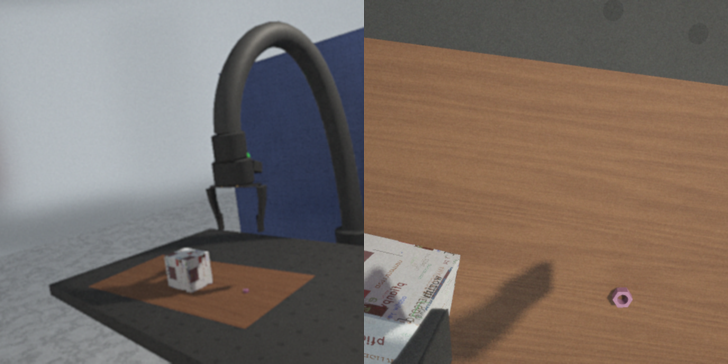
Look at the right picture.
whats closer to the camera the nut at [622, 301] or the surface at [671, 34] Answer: surface at [671, 34]
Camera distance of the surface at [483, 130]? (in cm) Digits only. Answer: 21.0
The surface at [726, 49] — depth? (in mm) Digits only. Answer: 193
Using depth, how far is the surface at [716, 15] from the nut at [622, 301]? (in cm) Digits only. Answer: 15.7
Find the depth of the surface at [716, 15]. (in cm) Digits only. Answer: 19.0
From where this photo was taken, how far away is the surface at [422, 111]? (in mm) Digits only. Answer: 210
